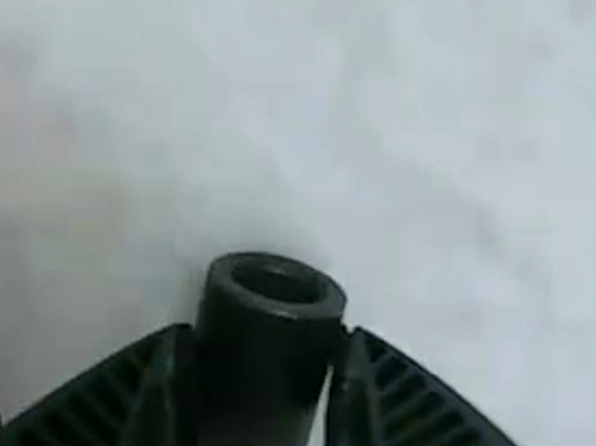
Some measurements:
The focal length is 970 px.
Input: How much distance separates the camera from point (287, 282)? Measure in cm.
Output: 13 centimetres
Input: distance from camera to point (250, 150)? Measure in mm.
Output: 124 millimetres
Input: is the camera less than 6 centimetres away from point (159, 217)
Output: no
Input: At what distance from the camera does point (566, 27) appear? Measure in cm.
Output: 12 centimetres
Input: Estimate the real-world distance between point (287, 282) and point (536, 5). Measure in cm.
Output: 5 centimetres
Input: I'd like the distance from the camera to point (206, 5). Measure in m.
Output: 0.12 metres
